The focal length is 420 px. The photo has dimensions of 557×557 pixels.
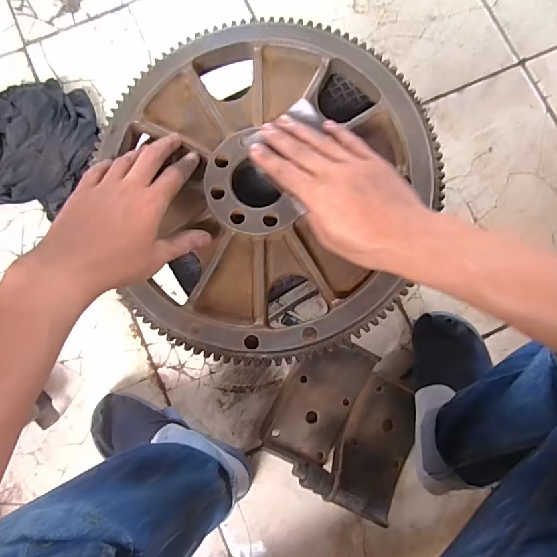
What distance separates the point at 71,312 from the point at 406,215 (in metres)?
0.237

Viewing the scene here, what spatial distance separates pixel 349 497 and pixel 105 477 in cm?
36.0

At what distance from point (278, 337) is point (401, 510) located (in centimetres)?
45.2

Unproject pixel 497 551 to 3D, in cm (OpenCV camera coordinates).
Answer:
(18.2, 22.7, 35.0)

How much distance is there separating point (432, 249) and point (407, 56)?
600 mm

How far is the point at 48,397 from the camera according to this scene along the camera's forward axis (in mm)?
642

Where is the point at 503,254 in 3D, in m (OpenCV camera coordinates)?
(0.144, -0.016, 0.270)

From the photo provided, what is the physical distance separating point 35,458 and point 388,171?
66.4 centimetres

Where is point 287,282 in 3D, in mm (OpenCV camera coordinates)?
(9, 3, 399)

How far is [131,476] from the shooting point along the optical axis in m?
0.406

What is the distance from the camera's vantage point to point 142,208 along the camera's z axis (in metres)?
0.317

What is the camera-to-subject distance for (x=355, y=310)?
0.354m

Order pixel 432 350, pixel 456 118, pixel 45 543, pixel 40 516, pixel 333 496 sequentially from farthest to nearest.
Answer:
pixel 456 118 > pixel 432 350 > pixel 333 496 > pixel 40 516 > pixel 45 543

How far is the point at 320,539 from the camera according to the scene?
62.3 cm

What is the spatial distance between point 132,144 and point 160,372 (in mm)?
385

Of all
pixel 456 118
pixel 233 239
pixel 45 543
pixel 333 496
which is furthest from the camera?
pixel 456 118

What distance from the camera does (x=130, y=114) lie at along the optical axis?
1.284 ft

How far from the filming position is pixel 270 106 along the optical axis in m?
0.392

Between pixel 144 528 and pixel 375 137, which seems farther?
pixel 375 137

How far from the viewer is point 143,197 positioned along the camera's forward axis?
320 millimetres

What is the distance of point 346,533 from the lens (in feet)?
2.074

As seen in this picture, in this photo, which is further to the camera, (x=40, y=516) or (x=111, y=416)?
(x=111, y=416)

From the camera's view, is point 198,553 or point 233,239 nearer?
point 233,239
